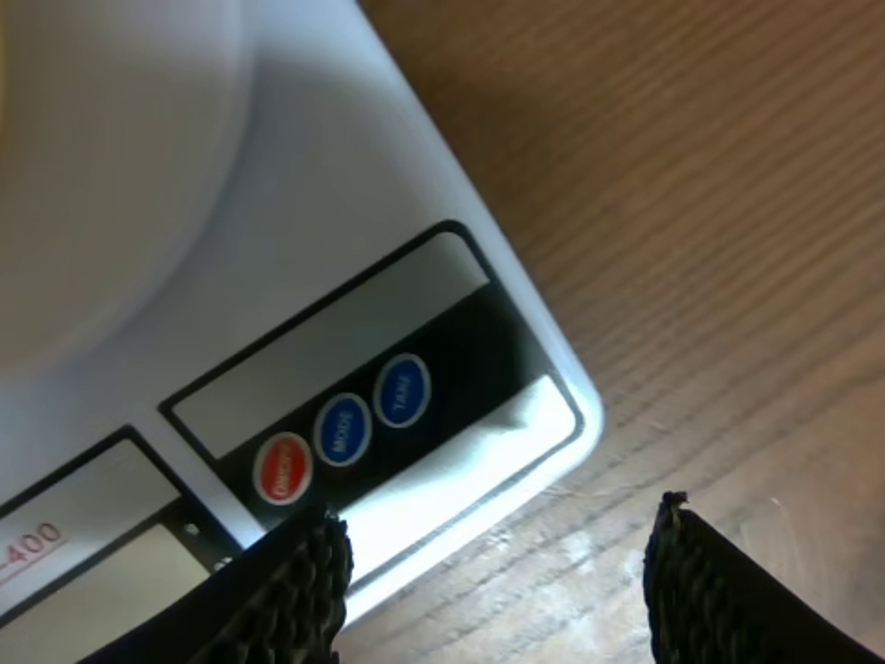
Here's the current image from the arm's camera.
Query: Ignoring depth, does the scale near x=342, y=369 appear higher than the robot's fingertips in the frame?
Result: Yes.
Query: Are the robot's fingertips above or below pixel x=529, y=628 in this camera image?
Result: In the camera image, the robot's fingertips are above pixel x=529, y=628.
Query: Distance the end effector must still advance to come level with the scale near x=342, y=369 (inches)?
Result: The scale near x=342, y=369: 1.2 inches.
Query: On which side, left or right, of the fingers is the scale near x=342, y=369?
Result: Confirmed: left.
